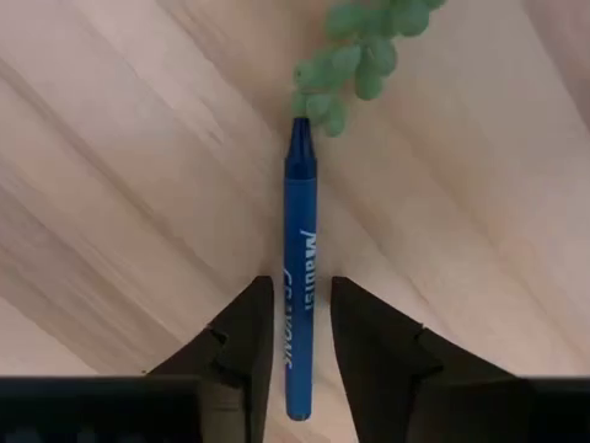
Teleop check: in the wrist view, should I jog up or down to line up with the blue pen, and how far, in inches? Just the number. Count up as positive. 0.5
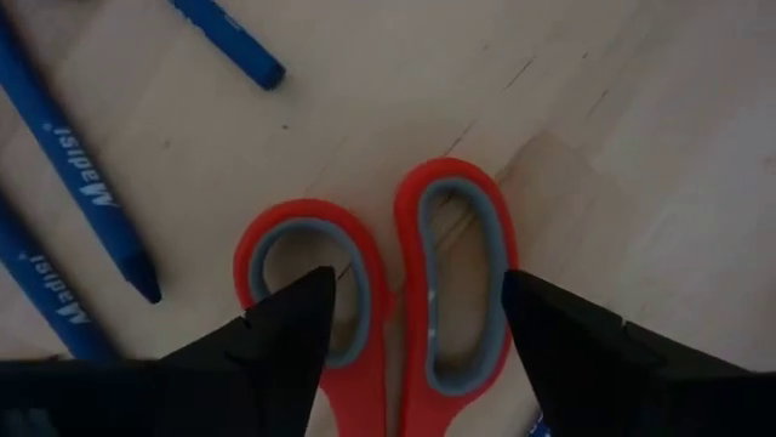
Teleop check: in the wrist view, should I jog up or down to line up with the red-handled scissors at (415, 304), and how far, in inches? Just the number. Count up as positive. -0.1
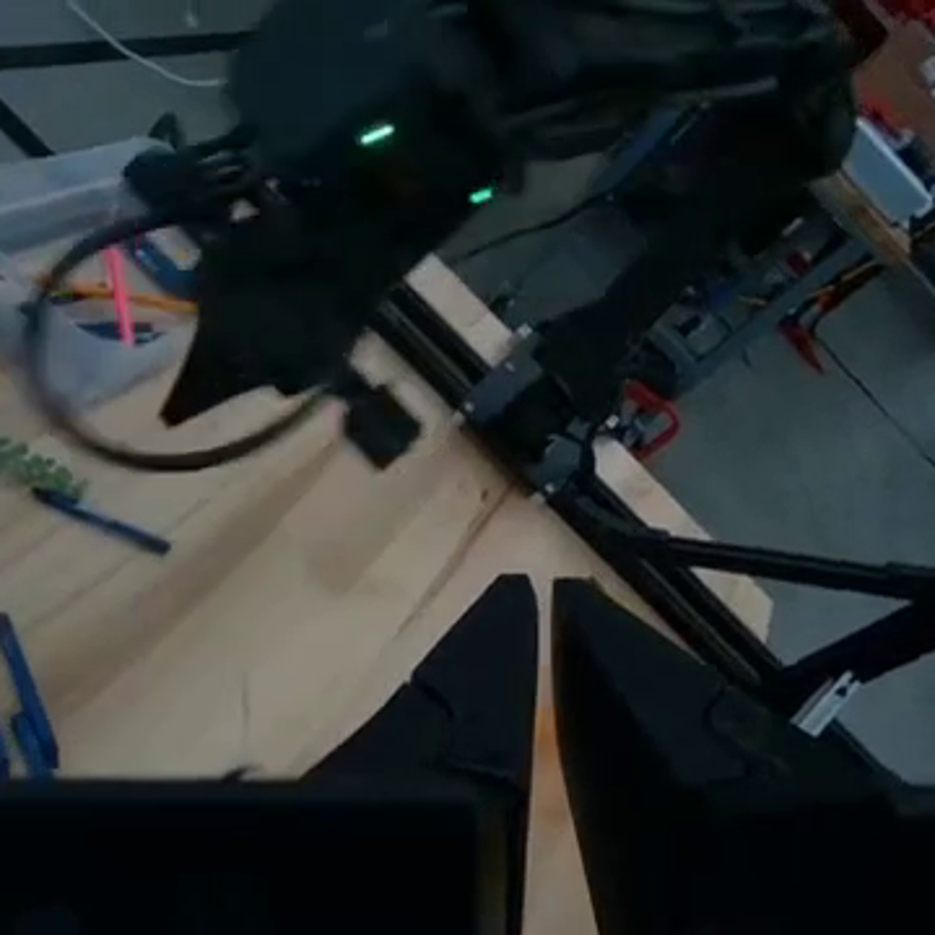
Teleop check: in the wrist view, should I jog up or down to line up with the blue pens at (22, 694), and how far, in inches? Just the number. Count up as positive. -7.9
